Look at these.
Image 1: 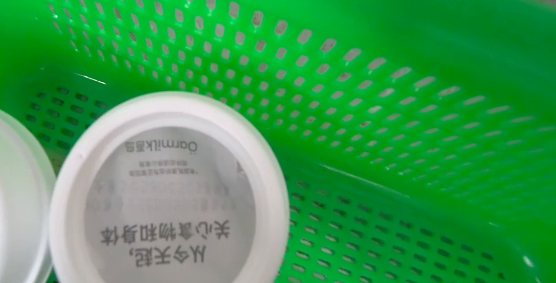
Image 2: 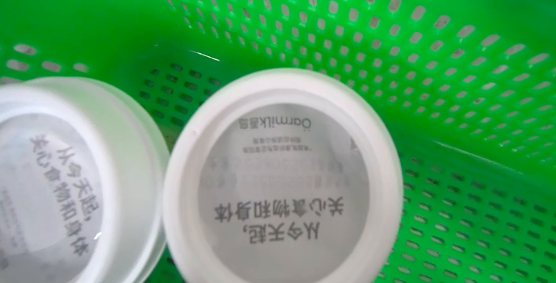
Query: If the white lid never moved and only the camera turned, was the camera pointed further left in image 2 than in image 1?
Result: Yes
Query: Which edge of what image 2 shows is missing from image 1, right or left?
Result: Left
